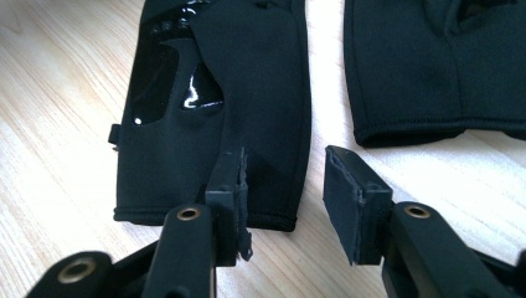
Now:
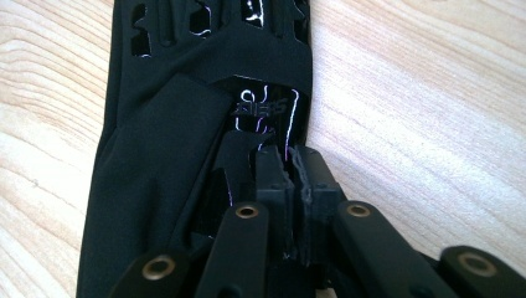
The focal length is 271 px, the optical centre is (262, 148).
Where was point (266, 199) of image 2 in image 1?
on the gripper
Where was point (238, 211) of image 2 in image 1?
on the gripper
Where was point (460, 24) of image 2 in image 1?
out of view
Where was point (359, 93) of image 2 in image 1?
out of view
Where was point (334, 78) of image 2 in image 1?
out of view
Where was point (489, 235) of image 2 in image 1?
out of view
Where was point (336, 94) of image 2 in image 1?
out of view
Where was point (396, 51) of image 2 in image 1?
out of view
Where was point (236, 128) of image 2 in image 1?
out of view
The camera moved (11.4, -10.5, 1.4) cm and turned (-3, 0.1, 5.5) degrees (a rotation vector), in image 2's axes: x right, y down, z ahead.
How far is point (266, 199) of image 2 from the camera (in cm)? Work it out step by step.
Match in image 1: it moves with the camera, so can't triangulate
Depth ~ 7.4 cm
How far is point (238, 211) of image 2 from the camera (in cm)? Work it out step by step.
Match in image 1: it moves with the camera, so can't triangulate
Depth ~ 7.0 cm
